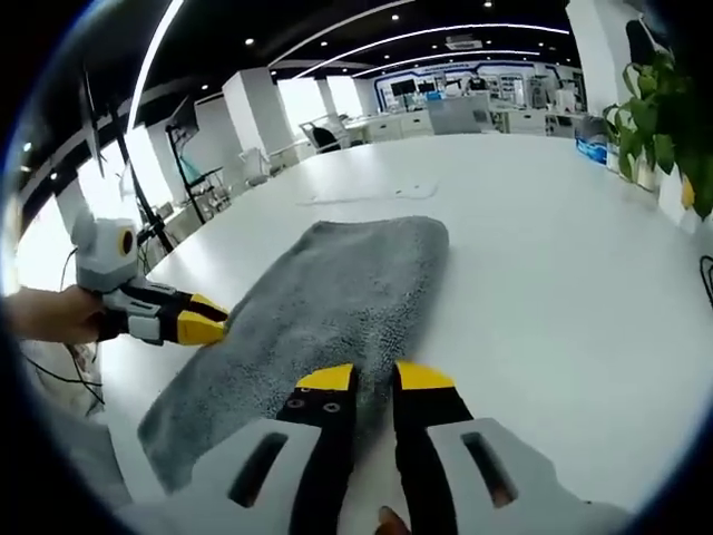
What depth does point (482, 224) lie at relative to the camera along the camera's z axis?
24.8 centimetres

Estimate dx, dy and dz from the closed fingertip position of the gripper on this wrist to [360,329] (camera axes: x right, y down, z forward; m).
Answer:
(-0.017, -0.010, 0.024)

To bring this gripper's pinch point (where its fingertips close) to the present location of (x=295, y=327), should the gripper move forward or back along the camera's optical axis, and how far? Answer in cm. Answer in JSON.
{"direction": "forward", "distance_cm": 4.5}

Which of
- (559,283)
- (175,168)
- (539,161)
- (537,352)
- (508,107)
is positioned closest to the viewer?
(537,352)

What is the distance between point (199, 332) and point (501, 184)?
0.44 m

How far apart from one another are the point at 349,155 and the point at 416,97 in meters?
5.28

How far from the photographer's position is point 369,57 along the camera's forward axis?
4919 millimetres

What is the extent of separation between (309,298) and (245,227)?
0.36 metres

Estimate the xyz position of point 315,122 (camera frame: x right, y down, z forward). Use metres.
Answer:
(-0.618, -1.639, 2.395)

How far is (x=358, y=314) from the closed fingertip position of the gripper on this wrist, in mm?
43

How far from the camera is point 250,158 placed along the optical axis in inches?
115.95

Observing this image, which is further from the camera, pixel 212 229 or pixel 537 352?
pixel 212 229

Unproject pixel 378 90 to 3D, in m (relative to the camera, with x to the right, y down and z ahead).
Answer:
(0.284, -4.921, 5.549)

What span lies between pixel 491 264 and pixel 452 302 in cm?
5.8

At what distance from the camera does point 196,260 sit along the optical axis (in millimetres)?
419

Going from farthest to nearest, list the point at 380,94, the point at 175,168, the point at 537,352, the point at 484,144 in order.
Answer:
1. the point at 380,94
2. the point at 175,168
3. the point at 484,144
4. the point at 537,352

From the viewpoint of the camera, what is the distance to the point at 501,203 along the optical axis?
277 mm

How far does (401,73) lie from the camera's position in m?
5.16

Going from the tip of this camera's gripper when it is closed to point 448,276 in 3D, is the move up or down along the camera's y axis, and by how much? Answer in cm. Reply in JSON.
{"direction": "up", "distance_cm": 4.1}

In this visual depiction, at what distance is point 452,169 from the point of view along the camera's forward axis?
42.3 cm

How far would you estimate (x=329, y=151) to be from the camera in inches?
89.63

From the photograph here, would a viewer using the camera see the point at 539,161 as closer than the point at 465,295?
No

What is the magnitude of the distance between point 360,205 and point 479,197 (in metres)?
0.19

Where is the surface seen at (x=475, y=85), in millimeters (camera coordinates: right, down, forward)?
(2423, -3995, 3855)

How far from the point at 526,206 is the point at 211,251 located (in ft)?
1.88

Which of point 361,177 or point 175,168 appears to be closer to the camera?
point 361,177

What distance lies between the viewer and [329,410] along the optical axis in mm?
72
